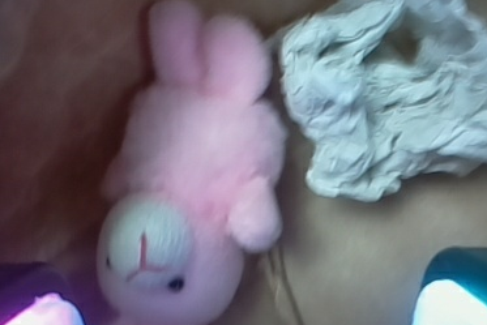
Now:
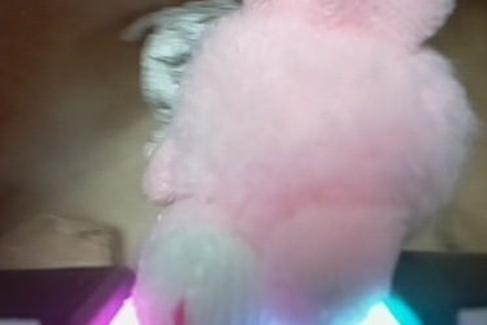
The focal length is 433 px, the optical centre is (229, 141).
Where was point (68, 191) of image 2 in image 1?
hidden
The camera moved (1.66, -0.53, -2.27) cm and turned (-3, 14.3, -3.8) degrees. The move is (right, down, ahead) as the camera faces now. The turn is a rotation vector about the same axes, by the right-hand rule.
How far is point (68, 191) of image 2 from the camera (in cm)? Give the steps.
Same point in image 1: hidden, so can't triangulate
Estimated depth ≈ 14.8 cm
